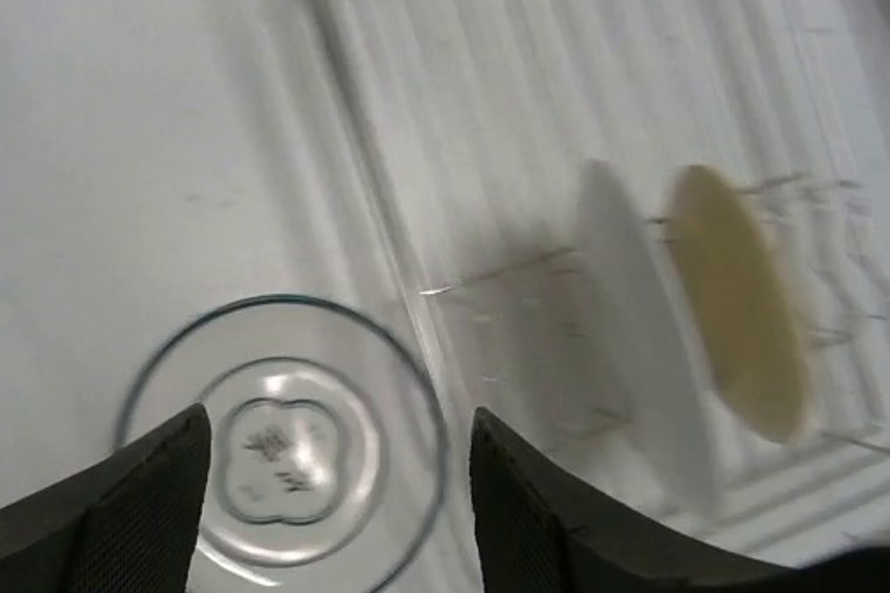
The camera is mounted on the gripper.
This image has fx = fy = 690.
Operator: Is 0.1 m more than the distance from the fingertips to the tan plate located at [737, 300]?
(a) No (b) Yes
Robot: (a)
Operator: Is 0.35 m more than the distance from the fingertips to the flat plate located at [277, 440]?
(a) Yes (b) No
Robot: (a)
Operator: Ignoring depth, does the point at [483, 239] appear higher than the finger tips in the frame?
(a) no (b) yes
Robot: (b)
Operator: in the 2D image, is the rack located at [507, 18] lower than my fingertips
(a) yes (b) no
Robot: (b)
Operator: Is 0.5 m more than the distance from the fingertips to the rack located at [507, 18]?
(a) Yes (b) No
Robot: (a)
